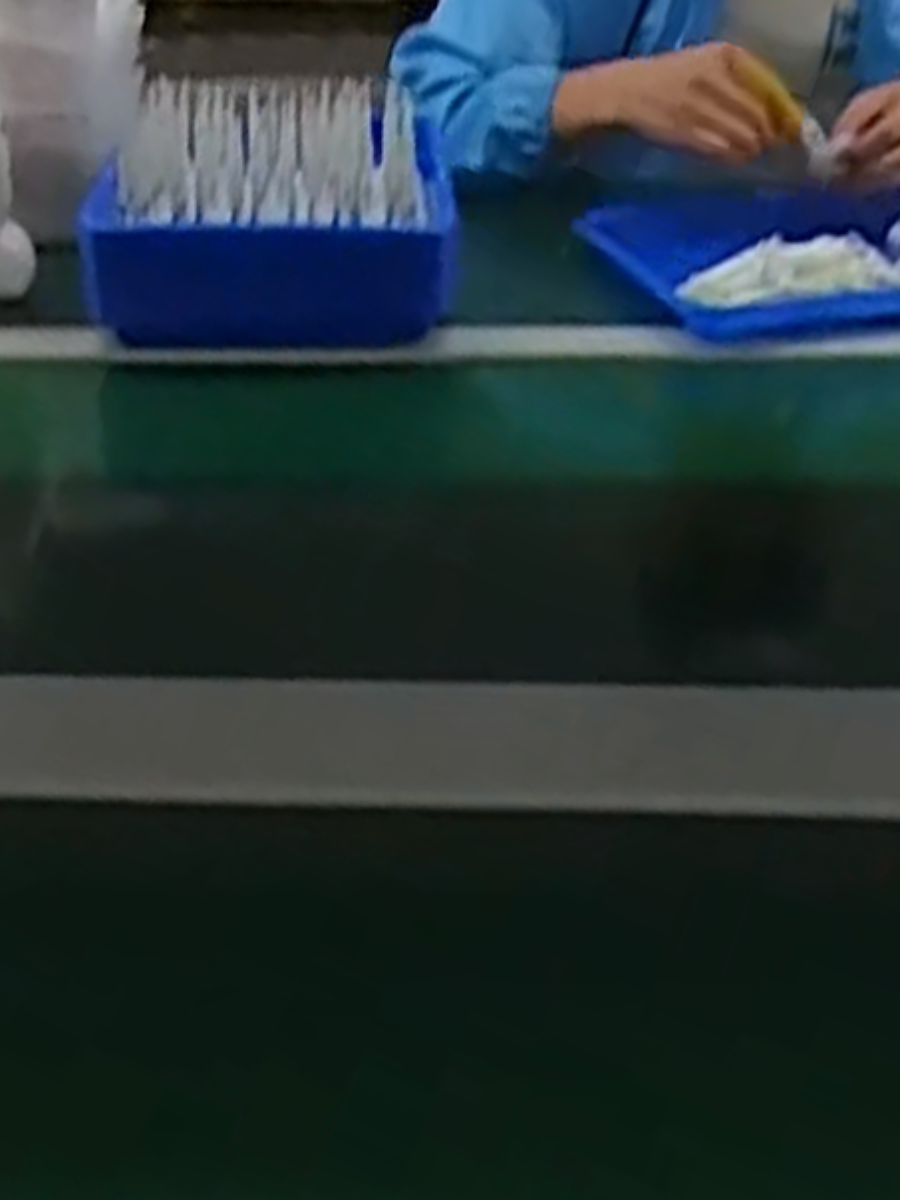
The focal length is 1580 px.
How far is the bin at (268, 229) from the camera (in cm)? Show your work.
Edges: (77, 216), (456, 216)
Physical size: about 26.0 cm
Apparent size = 456 - 77 = 379 px
Depth = focal length * physical size / apparent size = 1580 * 26.0 / 379 = 108.4 cm
